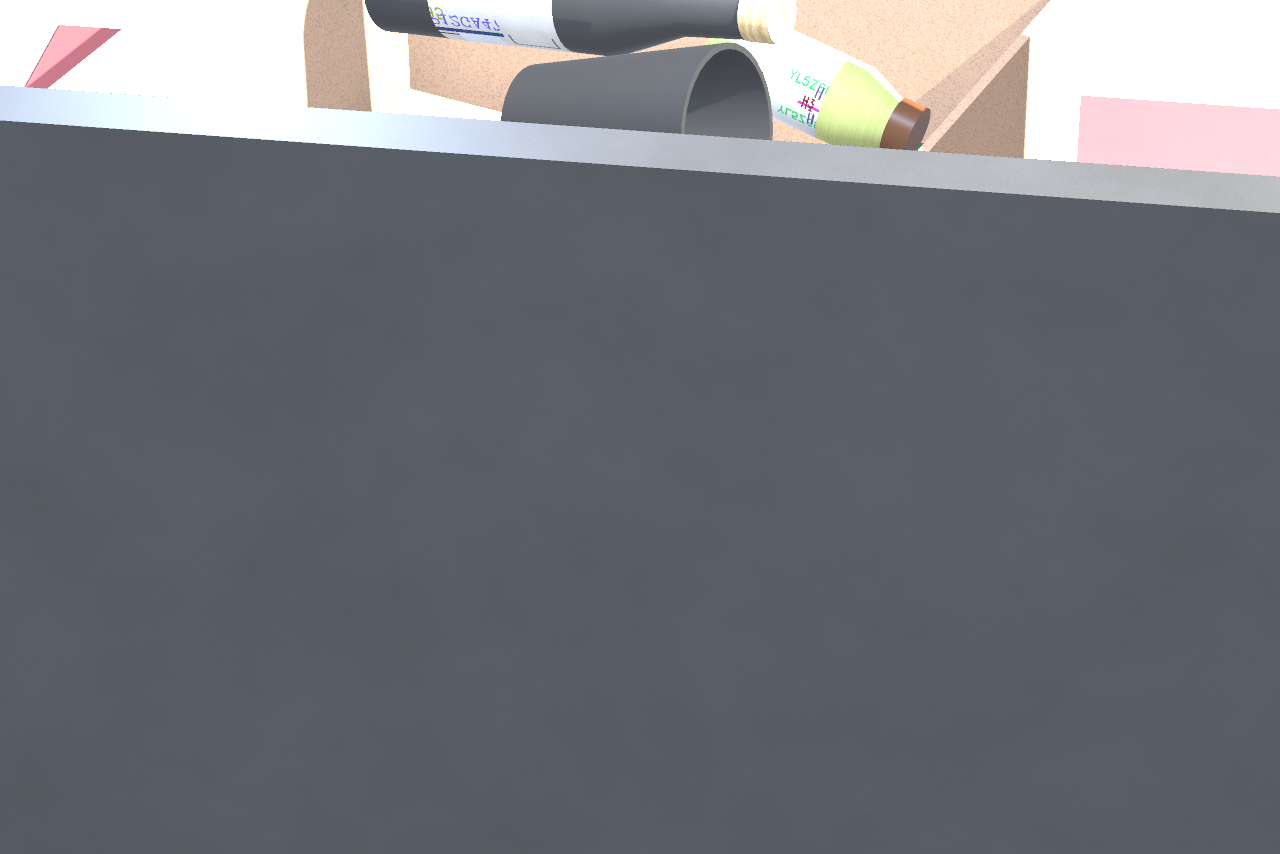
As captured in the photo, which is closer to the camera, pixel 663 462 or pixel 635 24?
pixel 663 462

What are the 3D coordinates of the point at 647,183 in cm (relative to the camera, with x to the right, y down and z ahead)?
(0.2, -7.0, 118.0)

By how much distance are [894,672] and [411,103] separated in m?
1.05

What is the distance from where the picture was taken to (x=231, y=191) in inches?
47.39

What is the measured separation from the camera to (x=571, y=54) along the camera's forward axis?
2.21 meters

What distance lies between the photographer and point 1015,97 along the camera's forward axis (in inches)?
78.02

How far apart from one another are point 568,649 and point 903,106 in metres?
0.80

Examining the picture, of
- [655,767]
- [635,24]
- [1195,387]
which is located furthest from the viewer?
[635,24]

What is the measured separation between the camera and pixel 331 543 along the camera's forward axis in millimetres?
1273

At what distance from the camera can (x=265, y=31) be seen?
6.923 feet

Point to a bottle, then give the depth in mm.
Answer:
(835, 95), 2035 mm

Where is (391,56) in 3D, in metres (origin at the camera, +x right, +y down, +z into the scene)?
(-0.137, -0.204, 2.244)

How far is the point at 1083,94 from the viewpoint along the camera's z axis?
7.650 ft

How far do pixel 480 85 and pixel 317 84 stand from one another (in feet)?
0.37

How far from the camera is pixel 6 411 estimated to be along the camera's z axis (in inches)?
49.73

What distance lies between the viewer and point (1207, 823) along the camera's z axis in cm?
128.3

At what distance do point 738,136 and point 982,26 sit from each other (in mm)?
177

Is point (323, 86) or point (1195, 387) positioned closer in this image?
point (1195, 387)
